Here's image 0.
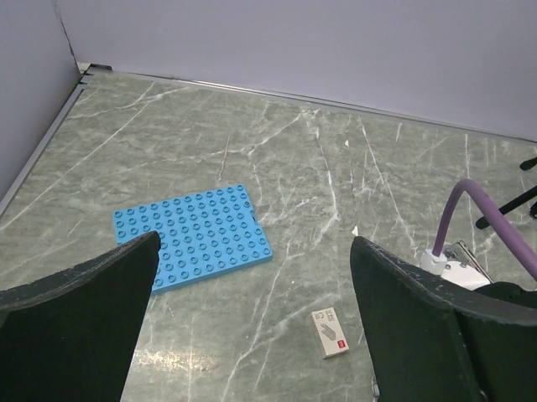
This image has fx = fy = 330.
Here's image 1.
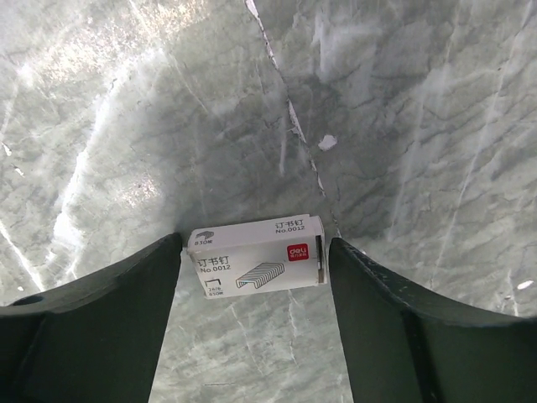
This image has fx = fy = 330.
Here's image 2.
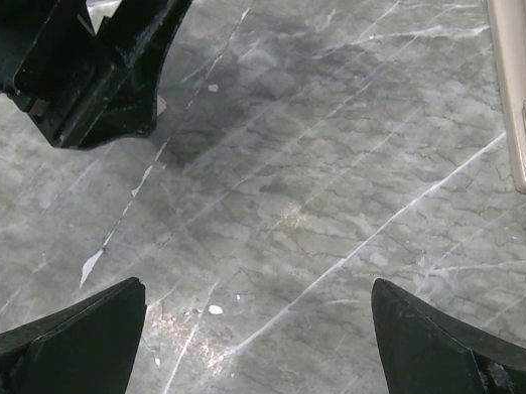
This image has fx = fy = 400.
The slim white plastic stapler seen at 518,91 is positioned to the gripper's right.
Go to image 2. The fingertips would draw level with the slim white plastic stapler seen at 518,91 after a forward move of five inches.
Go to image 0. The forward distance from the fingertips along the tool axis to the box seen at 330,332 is two inches.
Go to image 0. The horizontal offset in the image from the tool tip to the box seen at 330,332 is three inches to the right.
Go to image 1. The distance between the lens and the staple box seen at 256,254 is five inches.
